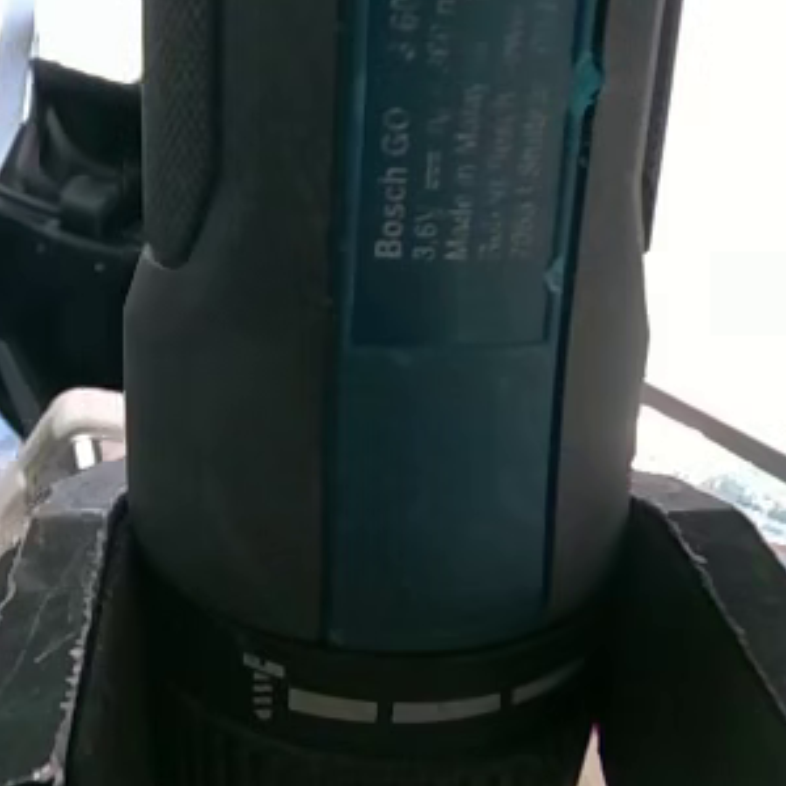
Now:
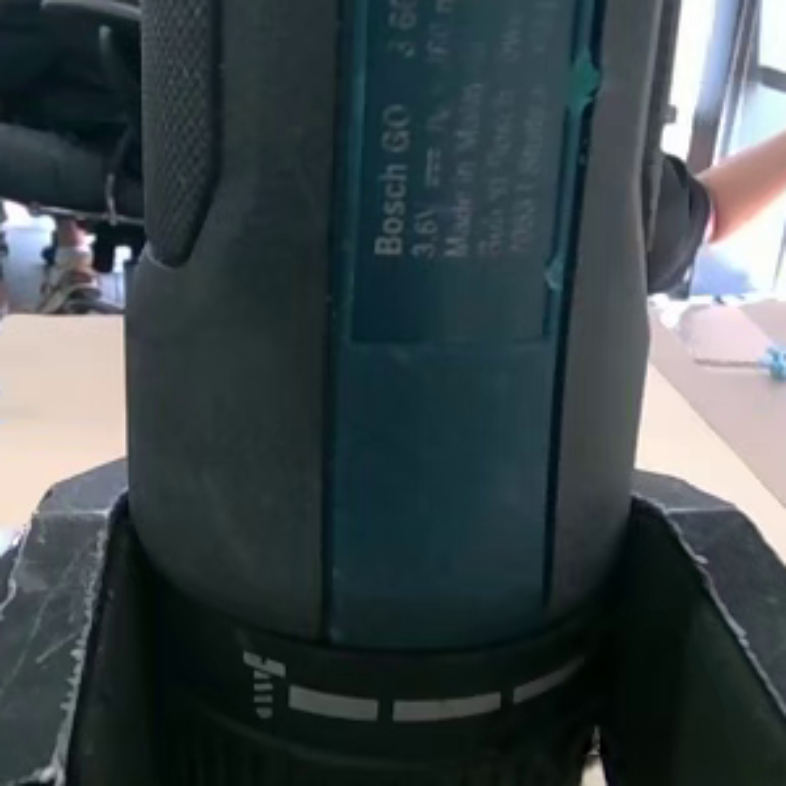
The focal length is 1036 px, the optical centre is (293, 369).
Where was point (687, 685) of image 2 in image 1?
on the gripper
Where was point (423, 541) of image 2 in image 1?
moved
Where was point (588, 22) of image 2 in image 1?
on the gripper
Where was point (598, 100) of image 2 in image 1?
on the gripper
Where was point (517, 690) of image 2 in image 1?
on the gripper
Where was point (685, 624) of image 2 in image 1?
on the gripper
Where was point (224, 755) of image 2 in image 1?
on the gripper
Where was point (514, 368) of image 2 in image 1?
on the gripper
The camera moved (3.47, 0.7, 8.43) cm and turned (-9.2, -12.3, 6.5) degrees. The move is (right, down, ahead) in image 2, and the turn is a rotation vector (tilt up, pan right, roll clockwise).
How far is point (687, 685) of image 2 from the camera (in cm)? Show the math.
Match in image 1: it moves with the camera, so can't triangulate
Estimated depth ~ 6.9 cm
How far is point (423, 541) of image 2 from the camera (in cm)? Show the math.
Match in image 1: it moved, so can't triangulate
Estimated depth ~ 6.6 cm
